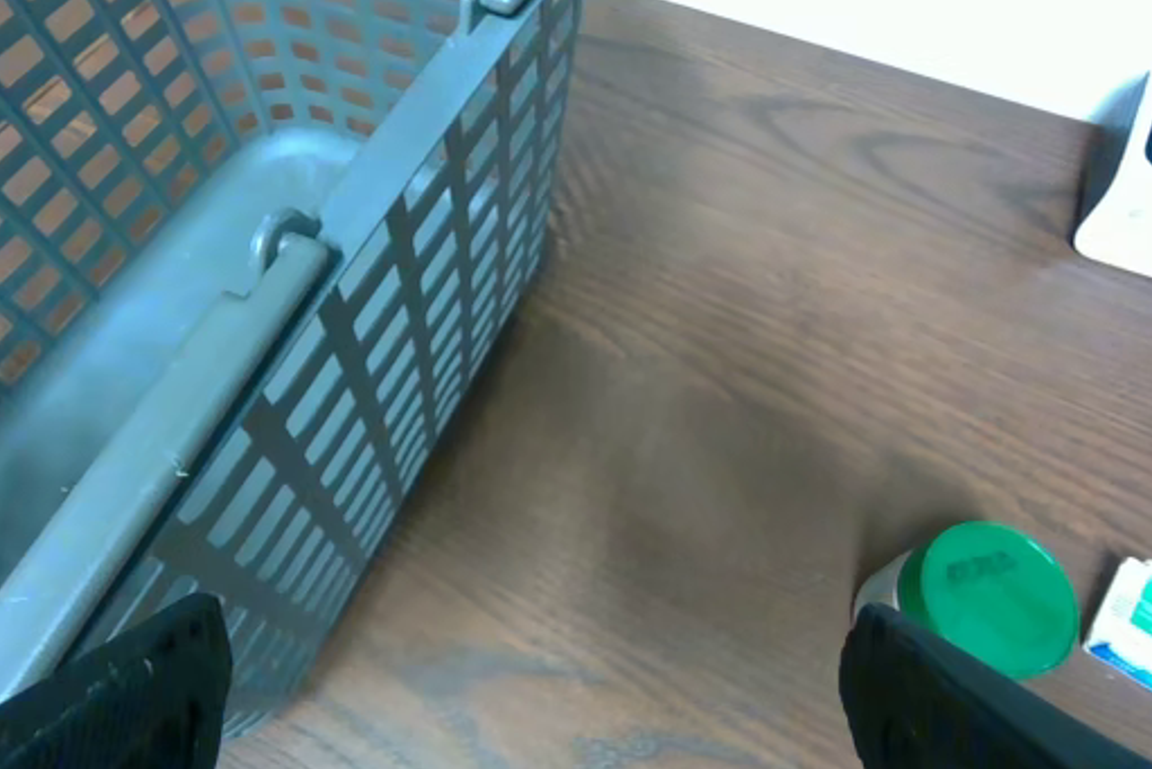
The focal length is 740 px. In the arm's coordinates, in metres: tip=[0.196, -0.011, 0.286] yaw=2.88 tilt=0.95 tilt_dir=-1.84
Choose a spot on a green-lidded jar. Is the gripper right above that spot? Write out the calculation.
Green-lidded jar: at (979, 585)
Spot straight below the gripper: (524, 747)
Error right in the image ≈ 0.194 m
Error up in the image ≈ 0.060 m
Image right, in the arm's axes = (cos(yaw), sin(yaw)) = (cos(2.88), sin(2.88)) = (-0.966, 0.259)
Image up, in the arm's axes = (-sin(yaw), cos(yaw)) = (-0.259, -0.966)
Move = error right * image right + error up * image up = 0.194 * (-0.966, 0.259) + 0.060 * (-0.259, -0.966) = (-0.203, -0.008) m
New position = tip + move = (0.196, -0.011) + (-0.203, -0.008) = (-0.007, -0.019) m
Length of the move = sqrt((-0.203)^2 + (-0.008)^2) = 0.203 m
Lined up (within 0.02 m)? 0.203 >= 0.02, so no
